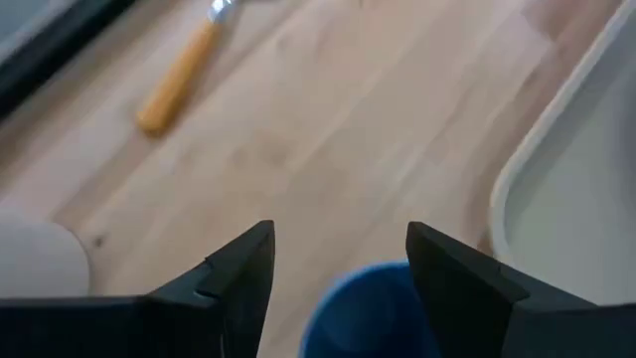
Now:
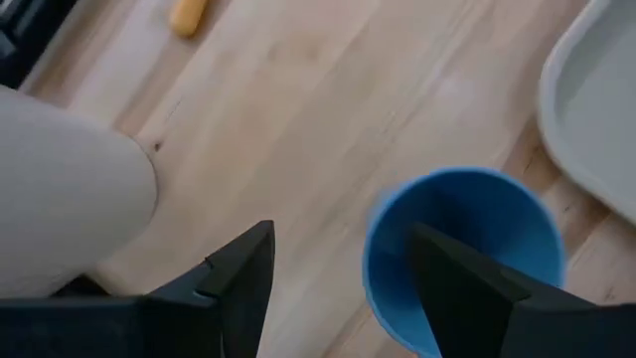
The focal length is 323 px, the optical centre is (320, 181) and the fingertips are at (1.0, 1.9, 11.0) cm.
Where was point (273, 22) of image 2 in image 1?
[244, 124]
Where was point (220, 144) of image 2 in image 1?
[170, 242]
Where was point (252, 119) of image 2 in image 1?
[210, 218]
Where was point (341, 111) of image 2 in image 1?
[304, 216]
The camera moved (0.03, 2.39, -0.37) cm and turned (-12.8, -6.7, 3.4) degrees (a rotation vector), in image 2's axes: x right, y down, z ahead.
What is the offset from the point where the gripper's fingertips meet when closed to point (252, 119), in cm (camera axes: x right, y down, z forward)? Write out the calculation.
In image 1: (210, 218)
Lens distortion: small
With the camera's turn undone = (210, 218) rotated by (12.8, 6.7, -3.4) degrees = (251, 151)
Shift in y = 151 - 119 = 32 px
Pixels from centre = 151 - 181 = -30 px
Depth = (focal length × move down - pixels from centre × move ahead) / shift = (323 × 2.39 - (-30) × (-0.37)) / 32 = (771.97 - 11.1) / 32 = 760.87 / 32 = 23.8 cm
Right of the camera = (x - centre x) × depth / focal length = (252 - 320) × 23.8 / 323 = -5.0 cm
Down from the camera = (y - centre y) × depth / focal length = (119 - 181) × 23.8 / 323 = -4.6 cm
Offset = (right, down, depth) - fingertips = (-5.0, -4.6, 23.8) - (1.0, 1.9, 11.0) = (-6.0, -6.5, 12.8) cm
Would closing now pinch that exact spot? no
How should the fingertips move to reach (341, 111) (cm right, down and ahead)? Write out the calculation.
In image 1: (304, 216)
Lens distortion: small
With the camera's turn undone = (304, 216) rotated by (12.8, 6.7, -3.4) degrees = (342, 143)
Shift in y = 143 - 111 = 32 px
Pixels from centre = 143 - 181 = -38 px
Depth = (focal length × move down - pixels from centre × move ahead) / shift = (323 × 2.39 - (-38) × (-0.37)) / 32 = (771.97 - 14.06) / 32 = 757.91 / 32 = 23.7 cm
Right of the camera = (x - centre x) × depth / focal length = (341 - 320) × 23.7 / 323 = 1.5 cm
Down from the camera = (y - centre y) × depth / focal length = (111 - 181) × 23.7 / 323 = -5.1 cm
Offset = (right, down, depth) - fingertips = (1.5, -5.1, 23.7) - (1.0, 1.9, 11.0) = (0.5, -7.0, 12.7) cm
Would closing now pinch that exact spot? no
